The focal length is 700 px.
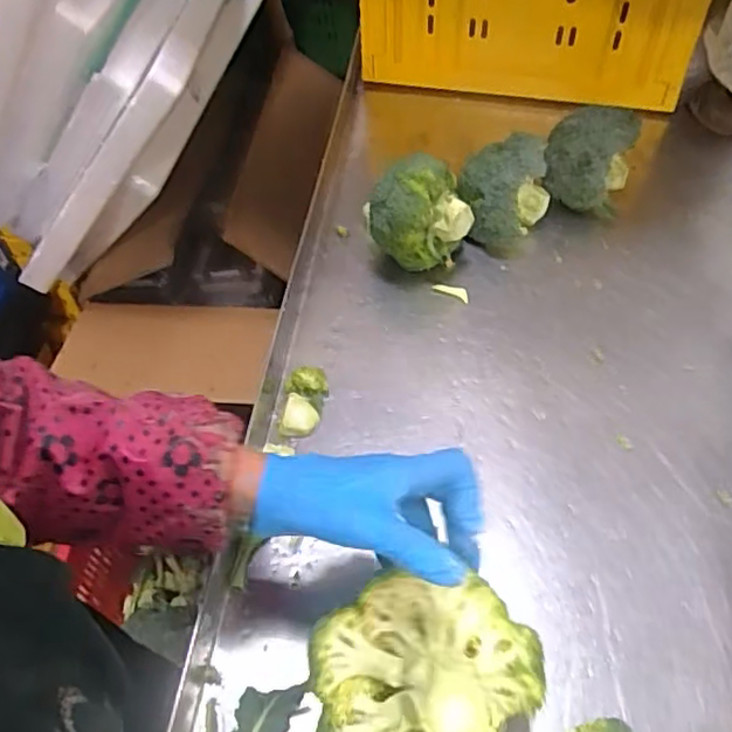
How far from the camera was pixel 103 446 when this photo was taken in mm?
402

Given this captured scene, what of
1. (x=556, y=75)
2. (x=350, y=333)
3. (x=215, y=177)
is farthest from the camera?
(x=215, y=177)

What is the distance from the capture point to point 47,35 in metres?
0.720

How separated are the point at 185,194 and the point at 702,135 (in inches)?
27.45

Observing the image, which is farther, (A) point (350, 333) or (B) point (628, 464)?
(A) point (350, 333)

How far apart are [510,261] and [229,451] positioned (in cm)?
41.5

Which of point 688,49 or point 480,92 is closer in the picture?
point 688,49

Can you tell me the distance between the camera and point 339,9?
1249 millimetres

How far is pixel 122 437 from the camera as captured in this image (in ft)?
1.334

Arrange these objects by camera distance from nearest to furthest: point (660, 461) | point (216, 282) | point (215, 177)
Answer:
point (660, 461) < point (216, 282) < point (215, 177)

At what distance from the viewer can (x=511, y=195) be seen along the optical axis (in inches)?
27.01

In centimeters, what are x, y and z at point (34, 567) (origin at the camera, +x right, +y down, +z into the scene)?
(-13.1, 8.0, 27.8)

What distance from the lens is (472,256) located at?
2.379 feet

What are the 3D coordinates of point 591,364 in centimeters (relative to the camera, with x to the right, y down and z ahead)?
(20.5, -0.2, 64.0)

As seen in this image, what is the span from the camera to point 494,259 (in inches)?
28.30

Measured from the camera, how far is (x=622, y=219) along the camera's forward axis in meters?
0.765

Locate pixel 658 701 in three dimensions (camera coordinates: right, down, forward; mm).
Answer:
(196, 224, 470)

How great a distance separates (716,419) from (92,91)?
71.0 centimetres

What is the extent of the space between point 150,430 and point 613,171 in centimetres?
56.7

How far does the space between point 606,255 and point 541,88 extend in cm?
27.8

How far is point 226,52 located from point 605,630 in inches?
32.84

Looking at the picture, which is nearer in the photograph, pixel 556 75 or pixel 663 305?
pixel 663 305

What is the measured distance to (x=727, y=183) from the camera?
31.60 inches
